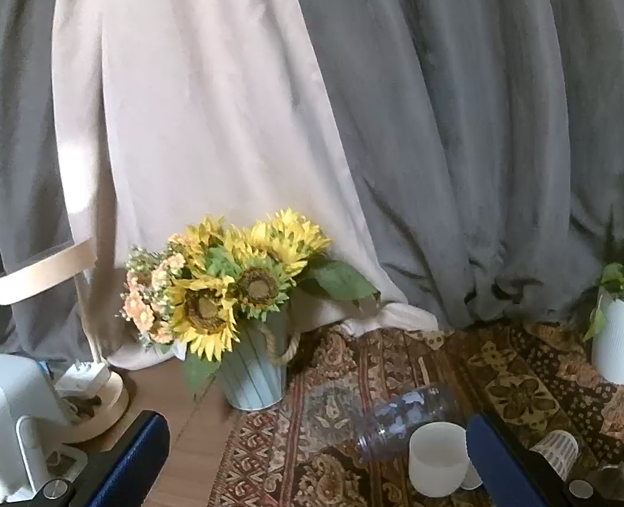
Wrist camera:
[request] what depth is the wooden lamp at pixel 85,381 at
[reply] Roughly 0.510 metres
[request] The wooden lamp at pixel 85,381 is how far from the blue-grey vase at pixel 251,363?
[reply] Roughly 0.322 metres
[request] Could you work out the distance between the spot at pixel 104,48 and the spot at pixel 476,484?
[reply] Roughly 0.819 metres
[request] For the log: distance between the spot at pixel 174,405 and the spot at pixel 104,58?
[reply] Roughly 0.604 metres
